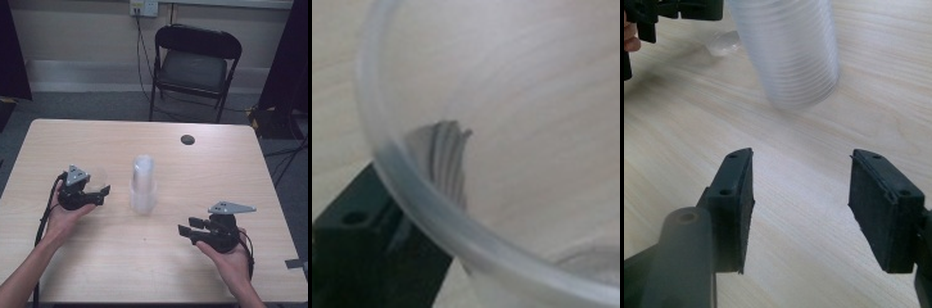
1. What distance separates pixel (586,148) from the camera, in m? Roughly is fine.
0.16 meters
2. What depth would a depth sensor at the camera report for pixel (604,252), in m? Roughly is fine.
0.14 meters
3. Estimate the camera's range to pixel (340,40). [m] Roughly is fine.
0.21 meters
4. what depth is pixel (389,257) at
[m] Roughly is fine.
0.07 meters
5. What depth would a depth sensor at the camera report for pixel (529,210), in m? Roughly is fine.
0.15 meters
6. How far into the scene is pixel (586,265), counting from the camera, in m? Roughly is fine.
0.14 meters
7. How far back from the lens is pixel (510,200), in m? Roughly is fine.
0.15 meters
